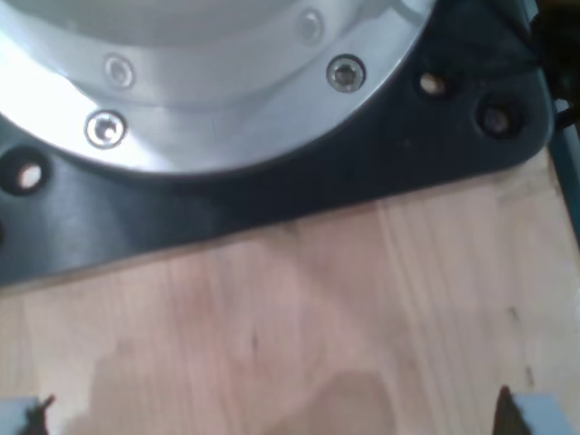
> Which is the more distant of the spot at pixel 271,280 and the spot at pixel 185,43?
the spot at pixel 271,280
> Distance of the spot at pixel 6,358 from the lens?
about 178 millimetres
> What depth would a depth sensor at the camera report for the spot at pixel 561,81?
about 184 millimetres
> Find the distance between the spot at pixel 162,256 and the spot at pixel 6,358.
about 42 millimetres
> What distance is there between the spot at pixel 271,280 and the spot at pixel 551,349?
about 67 millimetres
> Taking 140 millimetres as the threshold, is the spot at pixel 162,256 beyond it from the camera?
yes
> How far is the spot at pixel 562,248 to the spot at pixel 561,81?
about 40 millimetres
